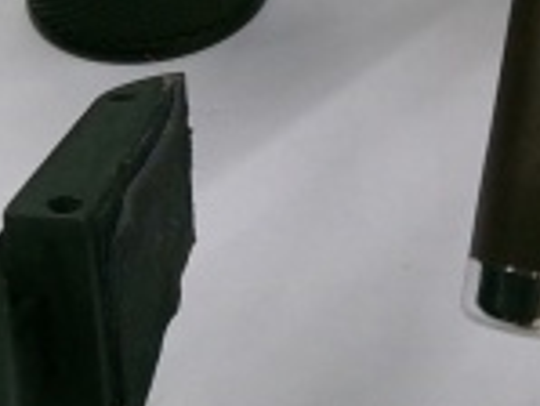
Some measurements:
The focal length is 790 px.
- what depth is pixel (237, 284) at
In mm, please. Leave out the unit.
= 196
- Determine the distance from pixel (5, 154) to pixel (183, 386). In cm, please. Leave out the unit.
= 9.2
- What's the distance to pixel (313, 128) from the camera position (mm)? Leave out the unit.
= 228
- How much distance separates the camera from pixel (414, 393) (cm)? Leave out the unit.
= 17.4
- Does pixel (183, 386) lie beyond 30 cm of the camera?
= no
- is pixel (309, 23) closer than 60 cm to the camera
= yes
